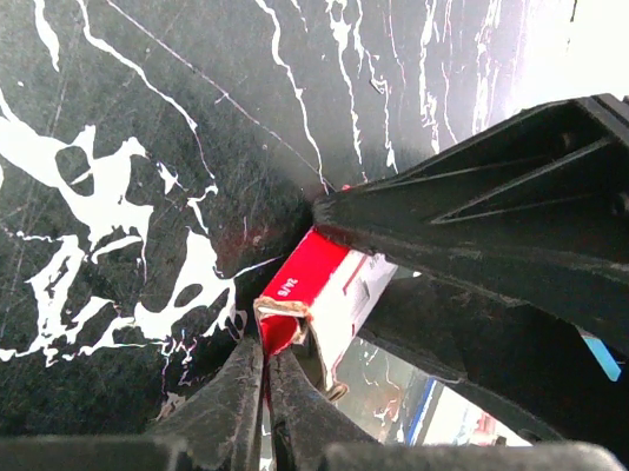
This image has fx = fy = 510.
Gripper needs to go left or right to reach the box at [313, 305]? It's right for the box at [313, 305].
